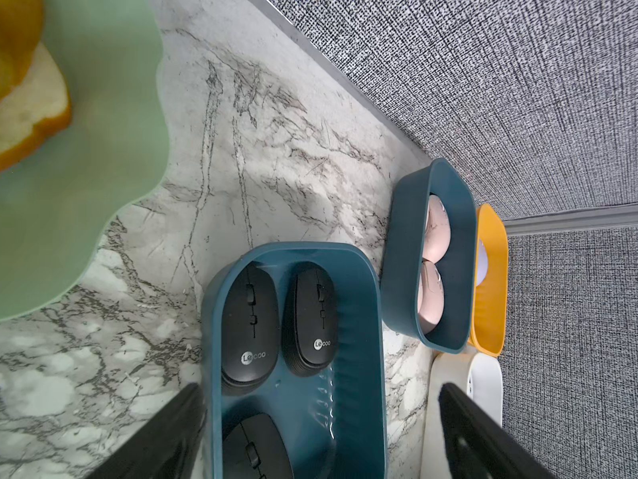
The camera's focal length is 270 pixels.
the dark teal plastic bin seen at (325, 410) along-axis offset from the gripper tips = 5 inches
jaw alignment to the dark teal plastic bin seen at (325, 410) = Right by 0 inches, down by 7 inches
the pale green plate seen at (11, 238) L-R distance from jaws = Left by 6 inches
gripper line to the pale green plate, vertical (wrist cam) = Up by 1 inch
